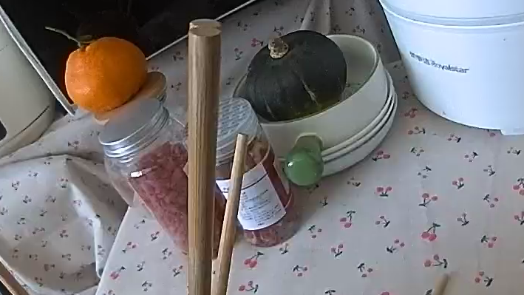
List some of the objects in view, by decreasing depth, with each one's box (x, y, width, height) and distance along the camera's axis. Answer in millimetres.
1. orange fruit: [64, 36, 84, 76], 406 mm
2. dark green pumpkin: [239, 30, 108, 92], 382 mm
3. glass jar: [215, 97, 84, 150], 368 mm
4. white bowl: [262, 34, 130, 123], 360 mm
5. glass jar: [99, 98, 126, 156], 340 mm

